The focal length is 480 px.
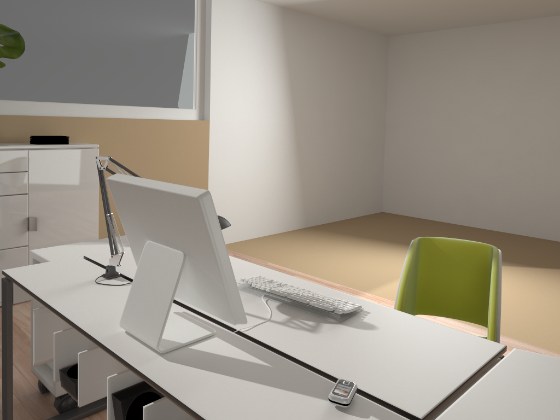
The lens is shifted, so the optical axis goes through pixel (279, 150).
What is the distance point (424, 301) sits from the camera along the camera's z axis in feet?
6.77

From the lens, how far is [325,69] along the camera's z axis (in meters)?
6.14

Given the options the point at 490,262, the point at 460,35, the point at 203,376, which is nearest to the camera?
the point at 203,376

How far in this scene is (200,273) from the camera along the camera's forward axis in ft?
4.08

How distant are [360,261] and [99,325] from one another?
3.50 metres

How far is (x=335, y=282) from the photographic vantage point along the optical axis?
13.0 feet

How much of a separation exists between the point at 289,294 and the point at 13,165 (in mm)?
2492

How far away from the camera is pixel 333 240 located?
5424 millimetres

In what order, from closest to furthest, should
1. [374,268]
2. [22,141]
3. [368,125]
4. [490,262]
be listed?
[490,262], [22,141], [374,268], [368,125]

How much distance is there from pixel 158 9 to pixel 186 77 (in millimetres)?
696

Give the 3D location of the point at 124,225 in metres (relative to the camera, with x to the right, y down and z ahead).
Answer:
(-0.47, 0.23, 1.47)

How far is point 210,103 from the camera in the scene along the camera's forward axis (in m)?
4.87

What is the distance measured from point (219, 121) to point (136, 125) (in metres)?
0.93

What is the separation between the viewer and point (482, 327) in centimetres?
313

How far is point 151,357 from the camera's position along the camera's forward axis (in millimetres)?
1208

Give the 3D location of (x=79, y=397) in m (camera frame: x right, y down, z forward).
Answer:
(-0.57, 0.71, 1.38)

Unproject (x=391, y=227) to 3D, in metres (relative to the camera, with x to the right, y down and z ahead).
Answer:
(1.44, 0.99, 6.21)

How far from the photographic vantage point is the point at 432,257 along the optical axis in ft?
6.83

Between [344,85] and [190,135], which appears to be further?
[344,85]

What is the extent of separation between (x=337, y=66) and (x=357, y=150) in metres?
1.24

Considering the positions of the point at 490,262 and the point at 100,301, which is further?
the point at 490,262

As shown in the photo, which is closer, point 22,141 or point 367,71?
point 22,141

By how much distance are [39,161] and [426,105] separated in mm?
5107
